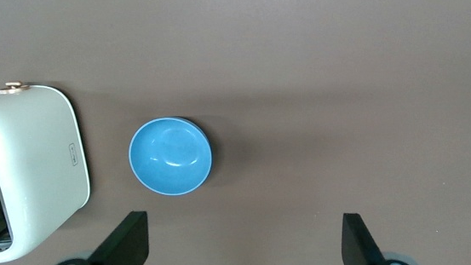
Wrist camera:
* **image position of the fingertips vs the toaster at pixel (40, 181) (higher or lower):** Lower.
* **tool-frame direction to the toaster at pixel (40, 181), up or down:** Down.
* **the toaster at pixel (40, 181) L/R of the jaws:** Left.
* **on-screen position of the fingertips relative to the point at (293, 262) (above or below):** Above.
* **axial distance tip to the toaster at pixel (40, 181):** 30.0 centimeters.
